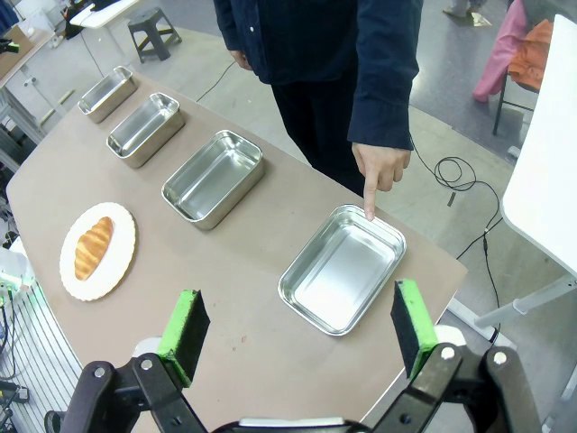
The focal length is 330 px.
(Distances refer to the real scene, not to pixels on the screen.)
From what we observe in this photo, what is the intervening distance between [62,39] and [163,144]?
15.418ft

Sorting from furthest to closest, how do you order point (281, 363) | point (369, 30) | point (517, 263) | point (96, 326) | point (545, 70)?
point (517, 263), point (545, 70), point (96, 326), point (281, 363), point (369, 30)

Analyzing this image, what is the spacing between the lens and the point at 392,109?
0.42 m

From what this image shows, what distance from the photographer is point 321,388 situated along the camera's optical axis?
0.43 meters

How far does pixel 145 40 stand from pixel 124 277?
9.277ft

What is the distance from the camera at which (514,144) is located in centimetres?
149.0

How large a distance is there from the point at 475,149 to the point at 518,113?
0.50 metres

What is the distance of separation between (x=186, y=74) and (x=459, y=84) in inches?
77.40

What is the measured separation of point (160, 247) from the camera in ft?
1.91

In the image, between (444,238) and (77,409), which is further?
(444,238)

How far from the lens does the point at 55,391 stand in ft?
2.04

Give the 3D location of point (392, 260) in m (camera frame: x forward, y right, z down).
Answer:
(0.494, 0.163, 0.059)

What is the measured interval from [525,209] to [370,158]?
0.33 m

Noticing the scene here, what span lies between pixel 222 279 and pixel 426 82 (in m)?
1.85

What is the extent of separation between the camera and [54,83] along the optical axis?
2.73m

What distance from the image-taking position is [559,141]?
54.1 centimetres

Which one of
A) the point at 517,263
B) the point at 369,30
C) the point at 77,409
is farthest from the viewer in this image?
the point at 517,263

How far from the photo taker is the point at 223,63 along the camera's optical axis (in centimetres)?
224.2

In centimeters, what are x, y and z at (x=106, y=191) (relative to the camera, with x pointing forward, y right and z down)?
(67.9, -42.5, -7.3)

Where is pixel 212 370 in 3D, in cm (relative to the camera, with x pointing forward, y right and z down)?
(46.6, -12.0, 23.0)

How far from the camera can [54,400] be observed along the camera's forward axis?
61.3 cm

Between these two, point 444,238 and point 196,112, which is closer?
point 196,112

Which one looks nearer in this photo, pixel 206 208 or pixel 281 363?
pixel 281 363
